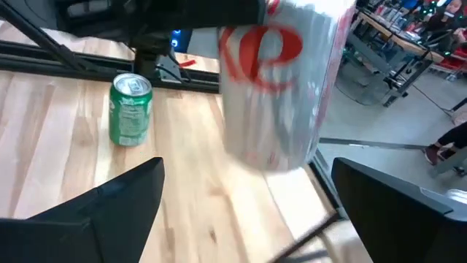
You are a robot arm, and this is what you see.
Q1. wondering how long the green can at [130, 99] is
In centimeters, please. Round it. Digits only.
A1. 12

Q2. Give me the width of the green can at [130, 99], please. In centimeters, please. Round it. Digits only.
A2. 6

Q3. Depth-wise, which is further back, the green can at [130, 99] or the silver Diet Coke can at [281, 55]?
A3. green can

